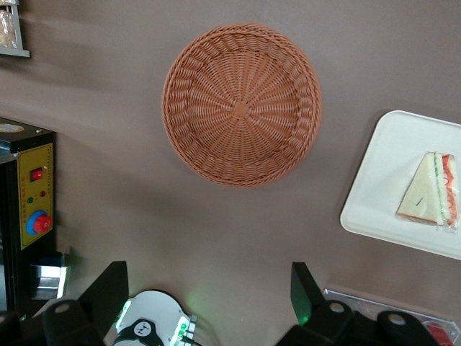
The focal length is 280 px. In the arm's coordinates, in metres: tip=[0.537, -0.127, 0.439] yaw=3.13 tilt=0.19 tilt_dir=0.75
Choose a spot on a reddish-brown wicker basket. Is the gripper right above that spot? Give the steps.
Reddish-brown wicker basket: at (242, 104)
Going straight down, the gripper lands at: (254, 140)
Error right in the picture ≈ -0.024 m
Error up in the picture ≈ 0.071 m
Picture right, in the arm's axes = (cos(yaw), sin(yaw)) = (cos(3.13), sin(3.13)) = (-1.000, 0.012)
Picture up, in the arm's axes = (-sin(yaw), cos(yaw)) = (-0.012, -1.000)
Move = error right × picture right + error up × picture up = -0.024 × (-1.000, 0.012) + 0.071 × (-0.012, -1.000) = (0.023, -0.071) m
Goal = tip + move = (0.537, -0.127) + (0.023, -0.071) = (0.560, -0.198) m
Length of the move = √(0.023² + (-0.071)²) = 0.075 m
Lined up (within 0.02 m)? 0.075 ≥ 0.02, so no
